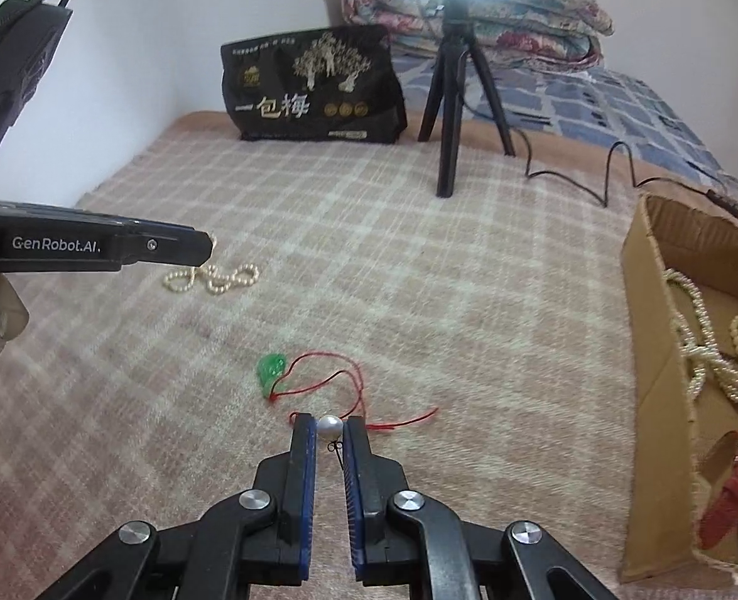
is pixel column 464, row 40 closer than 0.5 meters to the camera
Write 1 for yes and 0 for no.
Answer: 1
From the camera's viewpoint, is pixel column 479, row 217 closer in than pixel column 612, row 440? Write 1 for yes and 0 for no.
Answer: 0
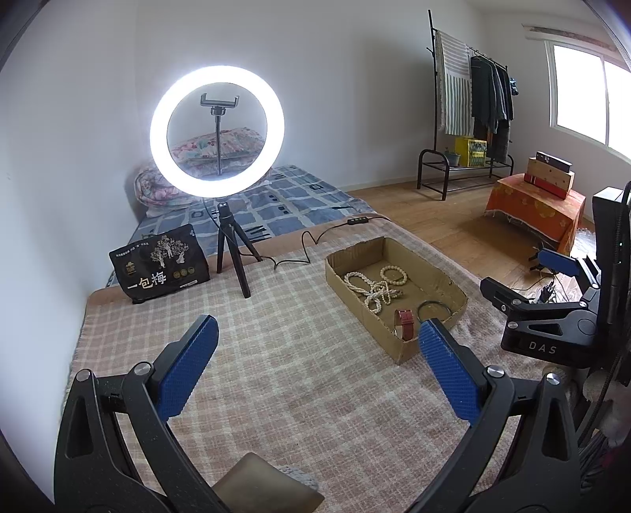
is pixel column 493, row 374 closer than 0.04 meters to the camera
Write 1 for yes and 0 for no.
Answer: 0
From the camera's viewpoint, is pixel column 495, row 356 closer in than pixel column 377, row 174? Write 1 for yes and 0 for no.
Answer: 1
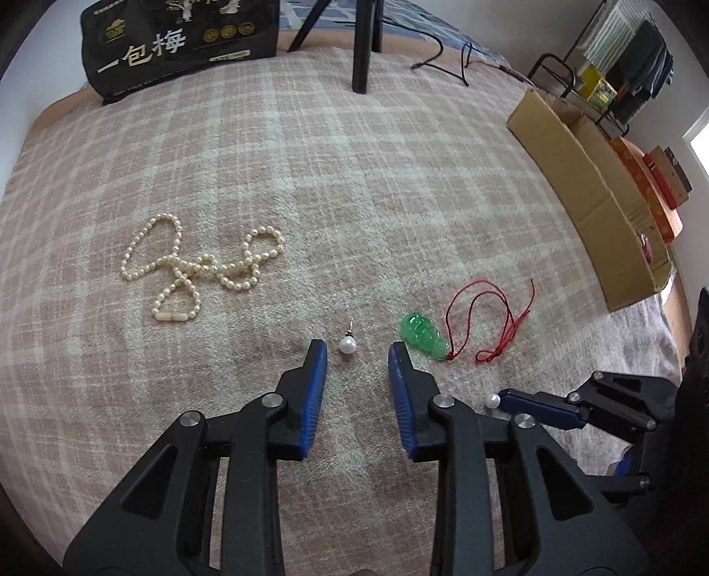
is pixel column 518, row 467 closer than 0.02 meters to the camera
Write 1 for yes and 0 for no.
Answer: 0
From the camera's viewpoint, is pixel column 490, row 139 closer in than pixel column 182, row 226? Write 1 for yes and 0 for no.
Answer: 0
